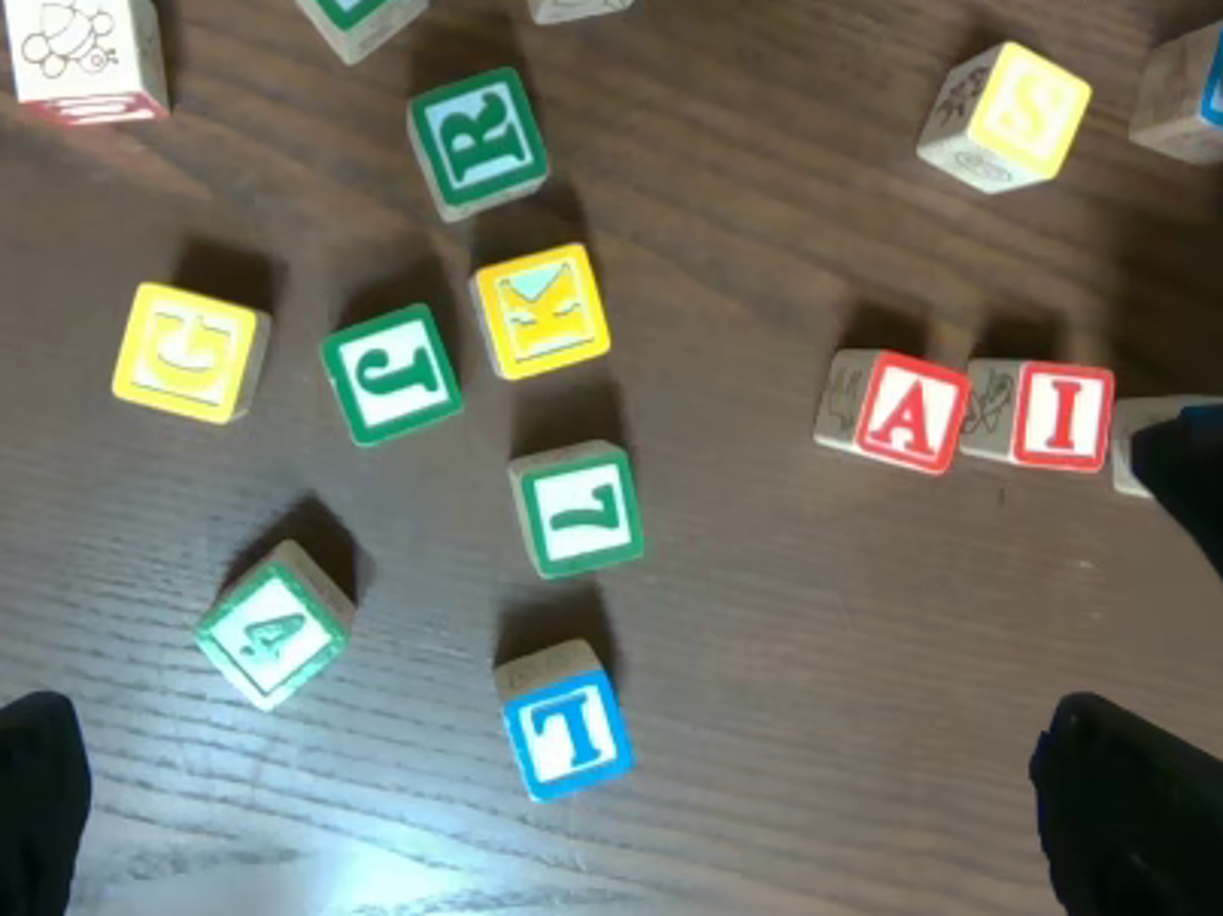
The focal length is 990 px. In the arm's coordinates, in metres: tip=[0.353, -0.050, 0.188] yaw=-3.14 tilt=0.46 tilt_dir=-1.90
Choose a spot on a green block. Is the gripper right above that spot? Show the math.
Green block: pixel (386, 362)
Going straight down, the gripper lands at: (441, 502)
Error right in the image ≈ -0.016 m
Error up in the image ≈ 0.040 m
Image right, in the arm's axes = (cos(yaw), sin(yaw)) = (cos(-3.14), sin(-3.14)) = (-1.000, -0.002)
Image up, in the arm's axes = (-sin(yaw), cos(yaw)) = (0.002, -1.000)
Move = error right × image right + error up × image up = -0.016 × (-1.000, -0.002) + 0.040 × (0.002, -1.000) = (0.016, -0.040) m
New position = tip + move = (0.353, -0.050) + (0.016, -0.040) = (0.369, -0.090) m
Length of the move = √(0.016² + (-0.040)²) = 0.043 m
Lined up (within 0.02 m)? 0.043 ≥ 0.02, so no
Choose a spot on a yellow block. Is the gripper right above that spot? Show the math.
Yellow block: pixel (535, 295)
Going straight down, the gripper lands at: (441, 502)
Error right in the image ≈ 0.022 m
Error up in the image ≈ 0.058 m
Image right, in the arm's axes = (cos(yaw), sin(yaw)) = (cos(-3.14), sin(-3.14)) = (-1.000, -0.002)
Image up, in the arm's axes = (-sin(yaw), cos(yaw)) = (0.002, -1.000)
Move = error right × image right + error up × image up = 0.022 × (-1.000, -0.002) + 0.058 × (0.002, -1.000) = (-0.022, -0.058) m
New position = tip + move = (0.353, -0.050) + (-0.022, -0.058) = (0.331, -0.108) m
Length of the move = √((-0.022)² + (-0.058)²) = 0.062 m
Lined up (within 0.02 m)? 0.062 ≥ 0.02, so no
